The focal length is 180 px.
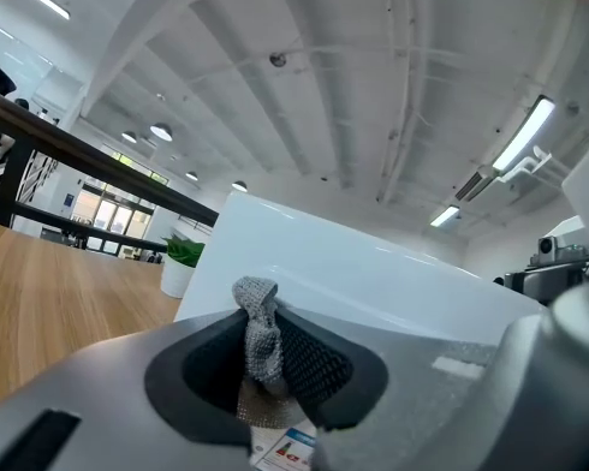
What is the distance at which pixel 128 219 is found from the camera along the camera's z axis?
19.761 feet

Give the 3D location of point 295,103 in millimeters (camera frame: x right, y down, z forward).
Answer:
(96, -2727, 3237)

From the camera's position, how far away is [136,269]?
418mm

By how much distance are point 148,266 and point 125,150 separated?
7917 millimetres

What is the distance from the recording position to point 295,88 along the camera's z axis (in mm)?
2825

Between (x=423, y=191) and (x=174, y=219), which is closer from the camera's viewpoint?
(x=423, y=191)

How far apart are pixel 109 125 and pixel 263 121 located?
5778 mm

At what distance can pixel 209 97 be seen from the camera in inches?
137.77

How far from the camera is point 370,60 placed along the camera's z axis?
5.898 feet

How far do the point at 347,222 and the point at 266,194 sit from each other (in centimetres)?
308.7

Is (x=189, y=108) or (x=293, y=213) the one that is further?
(x=189, y=108)

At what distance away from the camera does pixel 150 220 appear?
23.019 ft

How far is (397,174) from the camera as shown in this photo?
3.877 metres

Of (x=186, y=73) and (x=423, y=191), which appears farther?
(x=423, y=191)

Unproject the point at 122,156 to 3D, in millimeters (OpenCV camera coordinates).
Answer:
(-6534, -2931, 4660)

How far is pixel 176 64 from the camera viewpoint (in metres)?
2.413

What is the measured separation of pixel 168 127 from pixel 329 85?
11.229ft

